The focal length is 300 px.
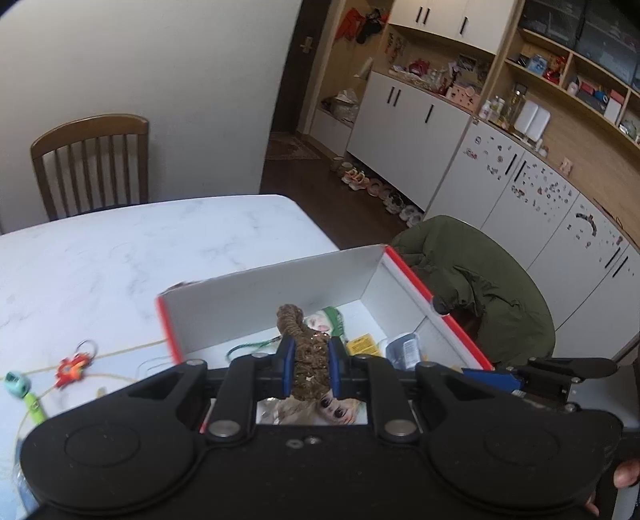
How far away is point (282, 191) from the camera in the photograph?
2127 millimetres

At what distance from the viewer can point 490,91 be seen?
1.360 meters

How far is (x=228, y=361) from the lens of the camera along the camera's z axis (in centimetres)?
32.3

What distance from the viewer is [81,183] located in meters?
0.813

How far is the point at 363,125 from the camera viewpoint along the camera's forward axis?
2.290 metres

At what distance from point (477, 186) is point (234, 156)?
56.42 inches

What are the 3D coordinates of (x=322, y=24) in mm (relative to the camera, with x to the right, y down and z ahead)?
(78, -2431, 2169)

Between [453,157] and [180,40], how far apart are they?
1.696m

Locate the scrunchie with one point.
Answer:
[310, 356]

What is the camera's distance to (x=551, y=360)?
17.6cm

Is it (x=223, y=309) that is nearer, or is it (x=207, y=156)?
(x=223, y=309)

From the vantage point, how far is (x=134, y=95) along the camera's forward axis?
783 mm

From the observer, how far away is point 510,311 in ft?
1.902

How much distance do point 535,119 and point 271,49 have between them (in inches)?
65.84

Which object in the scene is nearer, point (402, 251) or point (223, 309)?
point (223, 309)

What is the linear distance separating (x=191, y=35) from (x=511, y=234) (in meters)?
1.887

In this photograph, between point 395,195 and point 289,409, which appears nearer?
point 289,409

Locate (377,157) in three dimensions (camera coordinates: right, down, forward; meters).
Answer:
(0.512, -0.941, 2.273)
